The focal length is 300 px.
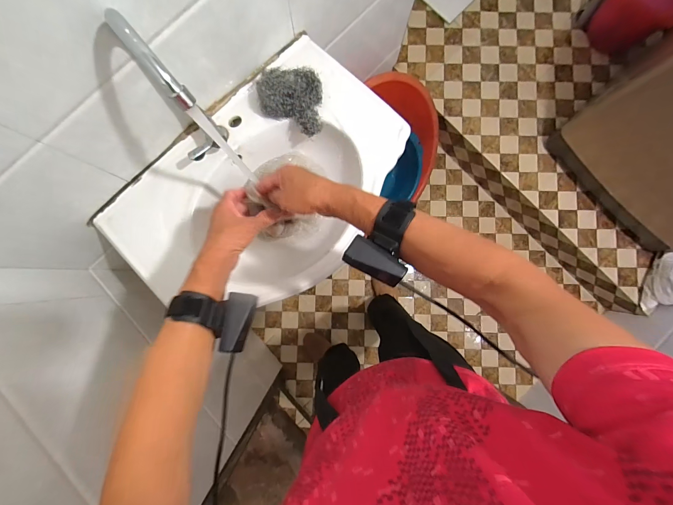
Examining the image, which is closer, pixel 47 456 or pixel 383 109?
pixel 47 456

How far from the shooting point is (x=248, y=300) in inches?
14.13

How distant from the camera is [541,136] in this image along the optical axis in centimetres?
112.8

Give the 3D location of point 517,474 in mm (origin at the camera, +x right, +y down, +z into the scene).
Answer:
(104, 127, 169)

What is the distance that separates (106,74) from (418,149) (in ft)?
3.28

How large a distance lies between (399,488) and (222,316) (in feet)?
0.82

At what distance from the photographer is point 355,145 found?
1.966ft

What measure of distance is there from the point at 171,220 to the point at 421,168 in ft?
3.18

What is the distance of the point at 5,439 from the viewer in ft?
1.18

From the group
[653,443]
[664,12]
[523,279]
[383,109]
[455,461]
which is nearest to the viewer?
[653,443]

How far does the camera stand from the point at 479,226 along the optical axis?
129.5cm

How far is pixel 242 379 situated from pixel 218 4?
42.18 inches

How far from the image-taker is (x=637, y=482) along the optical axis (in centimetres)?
13.5

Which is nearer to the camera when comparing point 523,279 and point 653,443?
point 653,443

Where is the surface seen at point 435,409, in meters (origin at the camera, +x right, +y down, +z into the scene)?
(0.078, 0.125, 0.235)

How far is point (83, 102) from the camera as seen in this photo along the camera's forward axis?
1.372ft

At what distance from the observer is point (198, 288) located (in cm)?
35.3

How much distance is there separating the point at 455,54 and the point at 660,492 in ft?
4.53

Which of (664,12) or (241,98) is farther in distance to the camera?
(664,12)

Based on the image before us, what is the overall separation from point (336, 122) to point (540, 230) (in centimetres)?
103.4

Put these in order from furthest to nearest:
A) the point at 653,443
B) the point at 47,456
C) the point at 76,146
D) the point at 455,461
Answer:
the point at 76,146, the point at 47,456, the point at 455,461, the point at 653,443

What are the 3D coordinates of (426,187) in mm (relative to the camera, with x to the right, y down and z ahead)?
(390, -282, 1276)

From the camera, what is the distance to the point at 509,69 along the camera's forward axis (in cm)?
115.2
